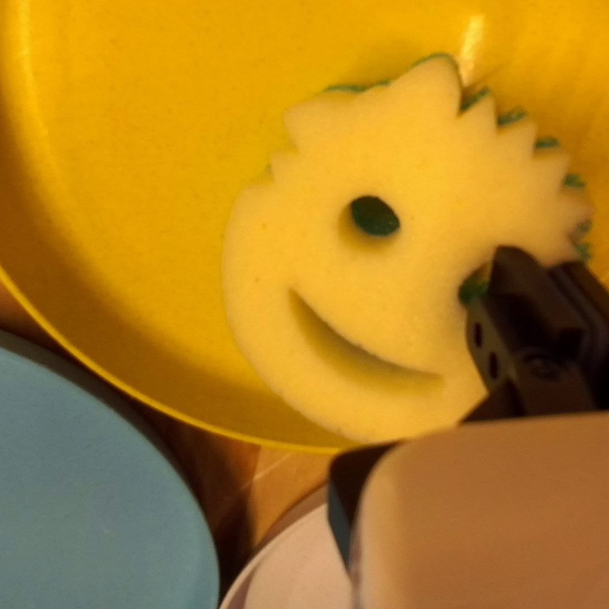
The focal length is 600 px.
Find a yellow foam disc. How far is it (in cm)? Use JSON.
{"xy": [363, 270], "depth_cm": 15.4}
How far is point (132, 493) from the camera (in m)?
0.25
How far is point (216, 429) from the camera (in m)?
0.21
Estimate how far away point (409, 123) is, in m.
0.14
